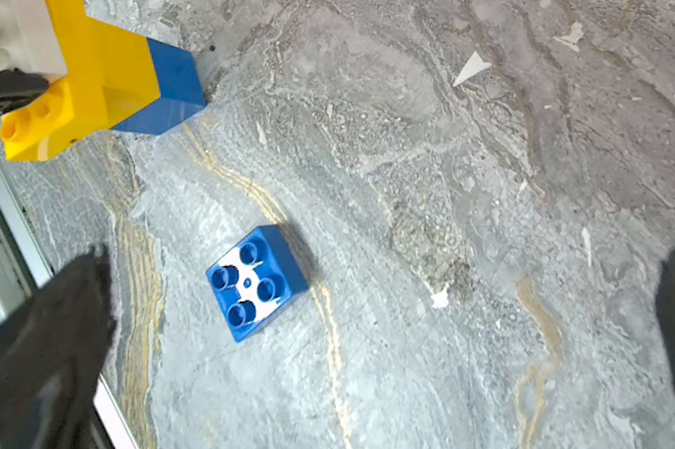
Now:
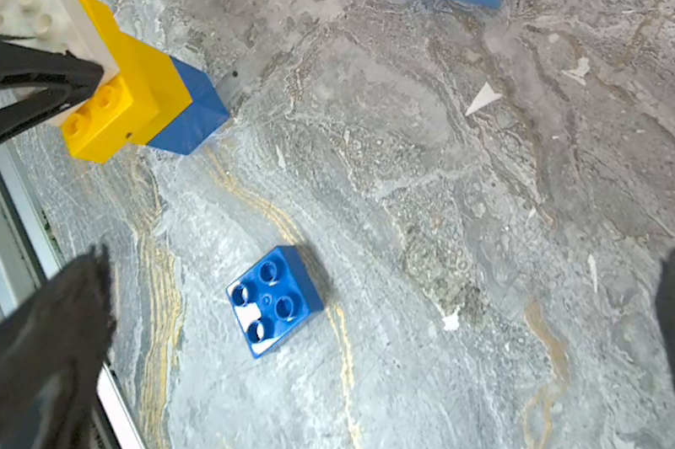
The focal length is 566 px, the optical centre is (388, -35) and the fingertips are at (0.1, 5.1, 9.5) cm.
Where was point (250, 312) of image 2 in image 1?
[231, 294]
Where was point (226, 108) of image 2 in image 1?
[203, 85]
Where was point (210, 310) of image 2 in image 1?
[191, 292]
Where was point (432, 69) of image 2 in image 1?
[418, 38]
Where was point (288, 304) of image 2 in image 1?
[269, 286]
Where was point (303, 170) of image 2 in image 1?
[285, 147]
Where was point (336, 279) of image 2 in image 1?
[320, 258]
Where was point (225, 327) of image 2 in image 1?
[207, 309]
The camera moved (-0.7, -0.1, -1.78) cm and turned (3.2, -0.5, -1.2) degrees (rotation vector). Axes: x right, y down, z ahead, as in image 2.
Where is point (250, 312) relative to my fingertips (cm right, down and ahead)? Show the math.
In image 1: (231, 294)
Lens distortion: small
With the camera's turn undone = (231, 294) rotated by (-3.2, 0.5, 1.2) degrees = (224, 333)
Disparity in x = 224 - 250 = -26 px
Pixels from centre = 224 - 388 = -164 px
Depth = (focal length * move right - pixels from centre * move ahead) / disparity = (566 * (-0.7) - (-164) * (-1.78)) / (-26) = (-396.2 - 291.92) / (-26) = -688.12 / (-26) = 26.5 cm
Right of the camera ~ -6.5 cm
Down from the camera ~ 15.2 cm
From the fingertips = (right, down, depth) - fingertips = (-6.5, 15.2, 26.5) - (0.1, 5.1, 9.5) = (-6.6, 10.1, 17.0) cm
Is that point where the fingertips would close? no
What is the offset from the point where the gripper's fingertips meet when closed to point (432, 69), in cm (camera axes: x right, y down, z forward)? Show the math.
In image 1: (418, 38)
Lens distortion: small
With the camera's turn undone = (418, 38) rotated by (-3.2, 0.5, 1.2) degrees = (421, 71)
Disparity in x = 421 - 432 = -11 px
Pixels from centre = 421 - 388 = 33 px
Depth = (focal length * move right - pixels from centre * move ahead) / disparity = (566 * (-0.7) - 33 * (-1.78)) / (-11) = (-396.2 - (-58.74)) / (-11) = -337.46 / (-11) = 30.7 cm
Right of the camera ~ 2.4 cm
Down from the camera ~ 5.3 cm
From the fingertips = (right, down, depth) - fingertips = (2.4, 5.3, 30.7) - (0.1, 5.1, 9.5) = (2.3, 0.2, 21.2) cm
Is that point where the fingertips would close? no
